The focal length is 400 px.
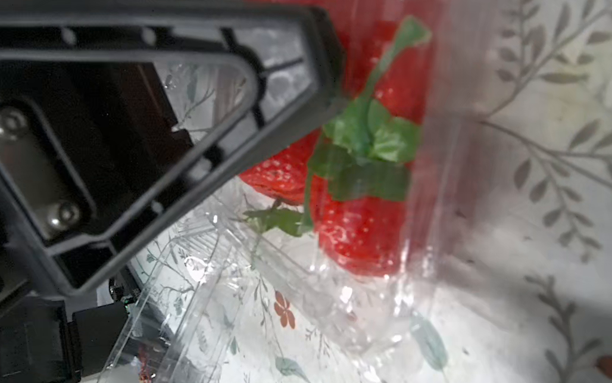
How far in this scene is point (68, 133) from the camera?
90 mm

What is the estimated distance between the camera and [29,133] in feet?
0.281

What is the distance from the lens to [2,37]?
0.077 meters

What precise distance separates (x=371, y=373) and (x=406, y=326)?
0.094 feet

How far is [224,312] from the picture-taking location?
0.253 meters

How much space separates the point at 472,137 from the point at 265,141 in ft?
0.197

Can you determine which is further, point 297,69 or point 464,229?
point 464,229

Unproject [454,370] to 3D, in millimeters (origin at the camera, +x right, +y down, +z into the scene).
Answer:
(45, 51, 120)

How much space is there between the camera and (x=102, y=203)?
0.095 meters

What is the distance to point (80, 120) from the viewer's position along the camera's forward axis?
9.3cm

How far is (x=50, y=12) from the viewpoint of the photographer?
0.244 ft

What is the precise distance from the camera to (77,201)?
93 millimetres

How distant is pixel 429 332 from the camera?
0.413 ft

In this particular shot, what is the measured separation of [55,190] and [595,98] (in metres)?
0.120

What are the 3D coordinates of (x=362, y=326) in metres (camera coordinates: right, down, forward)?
(0.021, 0.048, 0.151)

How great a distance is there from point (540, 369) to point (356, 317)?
0.067 metres

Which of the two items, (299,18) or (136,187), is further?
(136,187)

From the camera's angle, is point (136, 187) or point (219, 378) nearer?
point (136, 187)

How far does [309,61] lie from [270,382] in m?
0.185

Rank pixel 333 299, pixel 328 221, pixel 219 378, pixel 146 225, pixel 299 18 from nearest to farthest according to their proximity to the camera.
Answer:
pixel 299 18
pixel 146 225
pixel 328 221
pixel 333 299
pixel 219 378

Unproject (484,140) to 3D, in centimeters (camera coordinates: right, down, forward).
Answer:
(4.7, -1.2, 10.7)

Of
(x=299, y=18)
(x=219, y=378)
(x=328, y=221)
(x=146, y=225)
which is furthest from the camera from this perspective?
(x=219, y=378)
